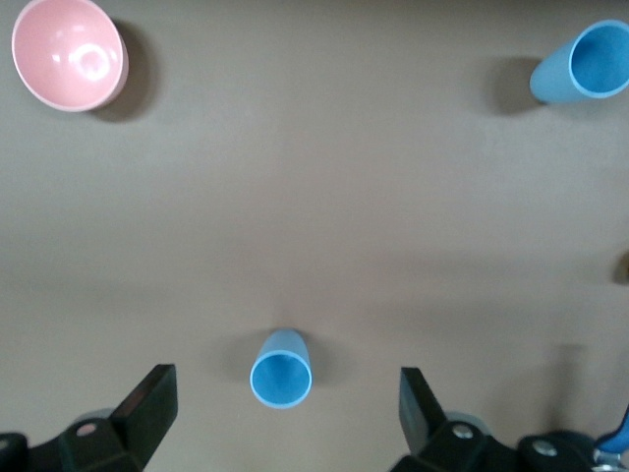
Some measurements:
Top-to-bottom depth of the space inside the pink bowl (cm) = 4.6
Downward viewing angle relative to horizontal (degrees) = 80
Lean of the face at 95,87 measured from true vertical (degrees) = 67
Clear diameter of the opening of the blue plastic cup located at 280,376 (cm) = 7.1
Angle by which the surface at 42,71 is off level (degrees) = 54
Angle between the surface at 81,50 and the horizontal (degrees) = 12
